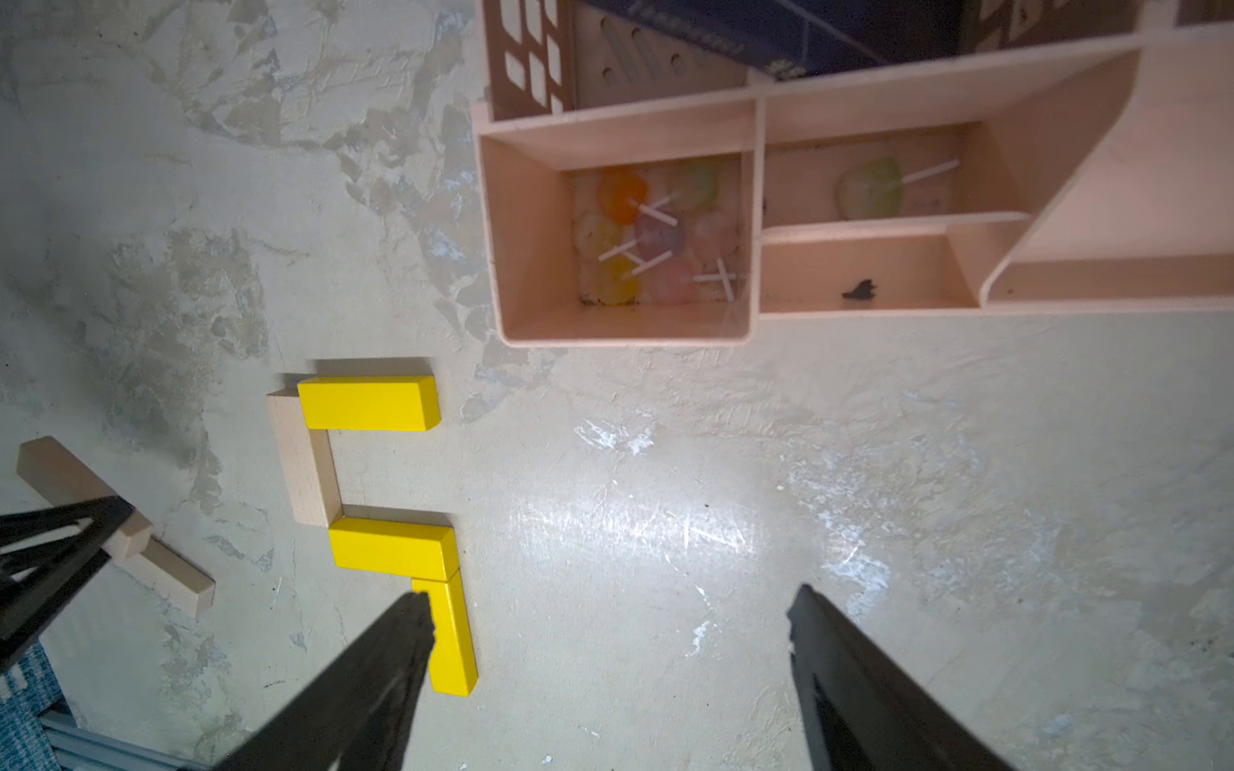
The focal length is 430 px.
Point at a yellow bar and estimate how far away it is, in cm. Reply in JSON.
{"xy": [344, 403], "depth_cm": 27.4}
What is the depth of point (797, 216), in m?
0.186
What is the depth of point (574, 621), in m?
0.291
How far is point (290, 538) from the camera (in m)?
0.342
